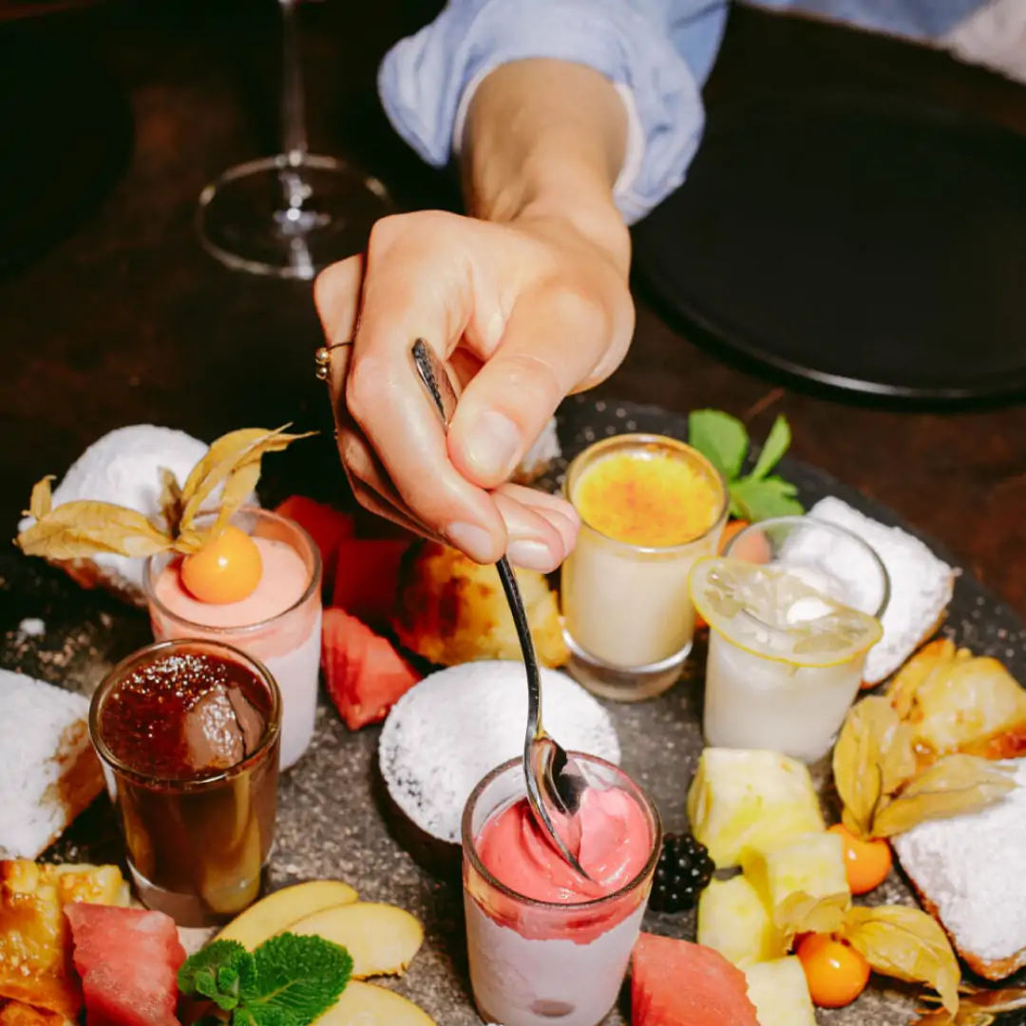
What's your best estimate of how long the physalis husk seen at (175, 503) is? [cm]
Approx. 7.8 cm.
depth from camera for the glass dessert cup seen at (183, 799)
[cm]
Approx. 45.4 cm.
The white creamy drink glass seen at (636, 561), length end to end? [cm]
Approx. 7.2 cm.
